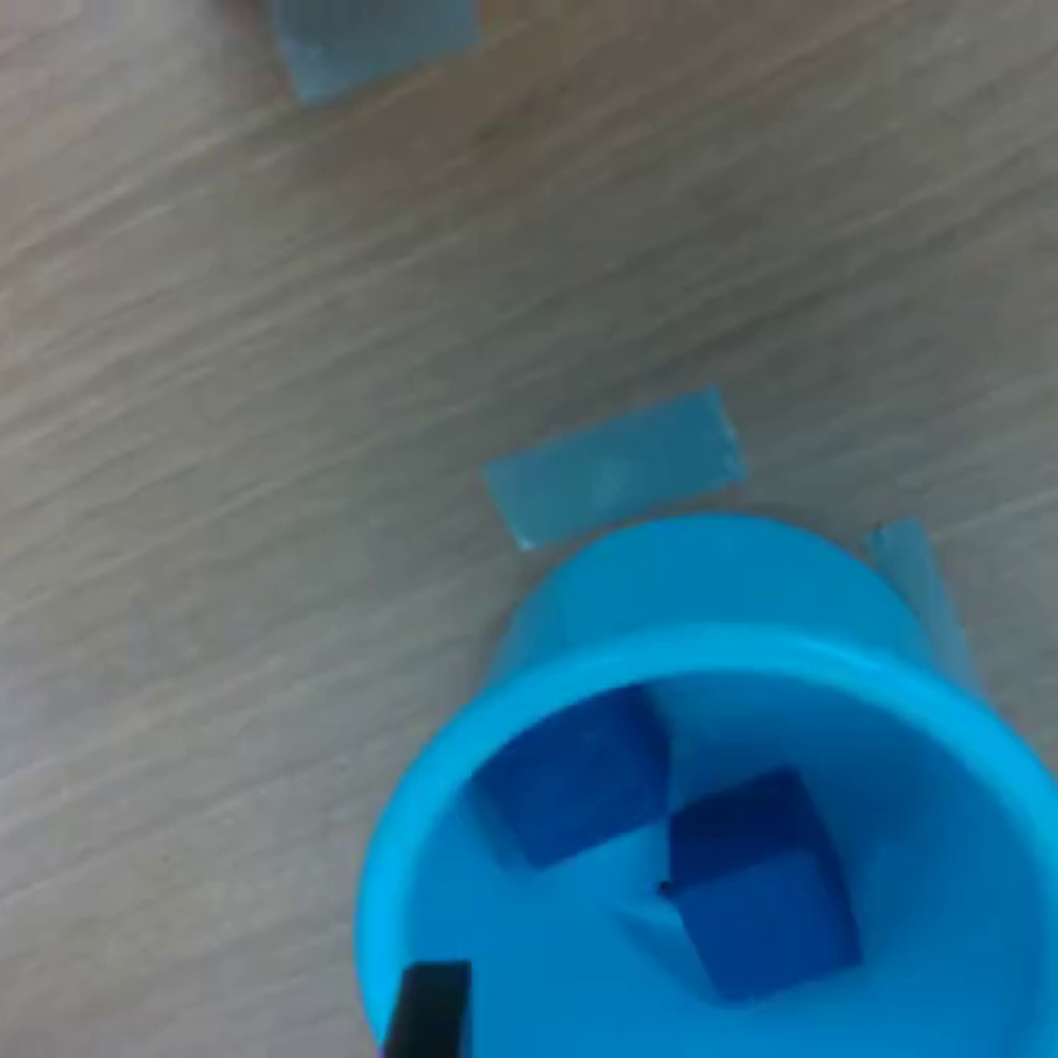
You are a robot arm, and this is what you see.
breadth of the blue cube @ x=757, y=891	1.1 inches
